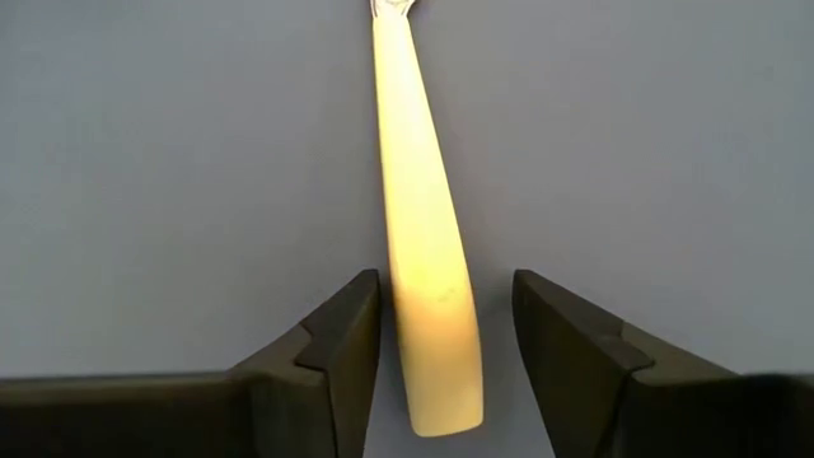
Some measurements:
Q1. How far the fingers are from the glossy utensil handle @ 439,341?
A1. The fingertips are 1.4 centimetres from the glossy utensil handle @ 439,341.

